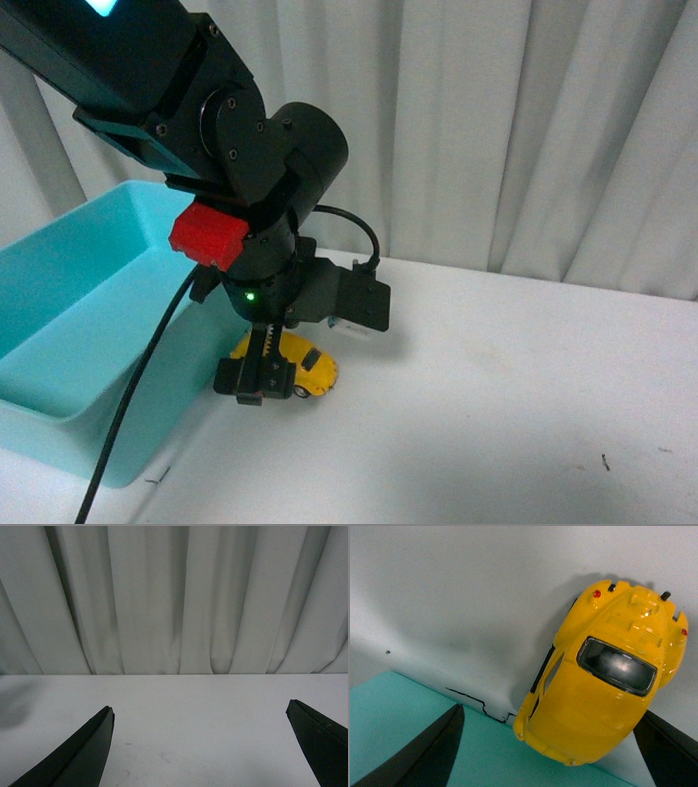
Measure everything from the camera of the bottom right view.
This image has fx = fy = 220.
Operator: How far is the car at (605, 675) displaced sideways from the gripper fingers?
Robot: 1.9 centimeters right
